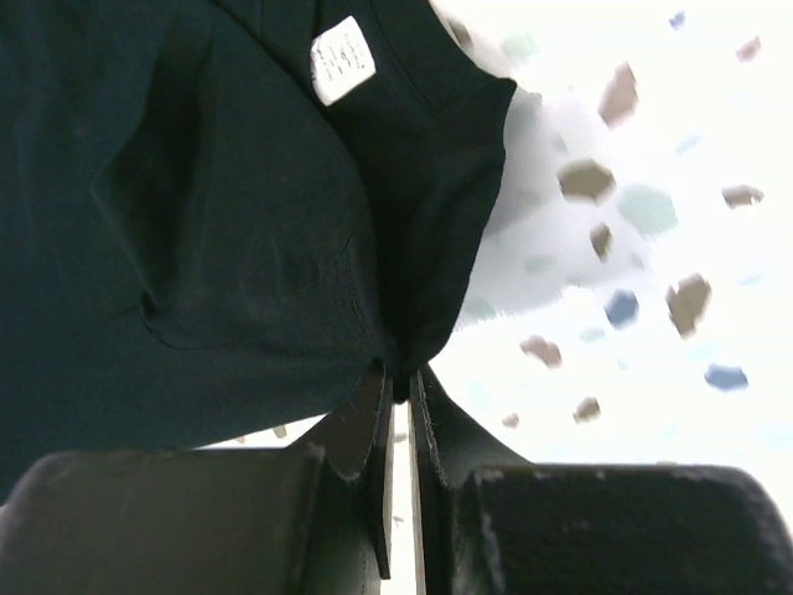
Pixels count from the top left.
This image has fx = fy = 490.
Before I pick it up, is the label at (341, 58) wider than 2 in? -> No.
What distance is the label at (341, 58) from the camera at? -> I'd say 21.2 cm.
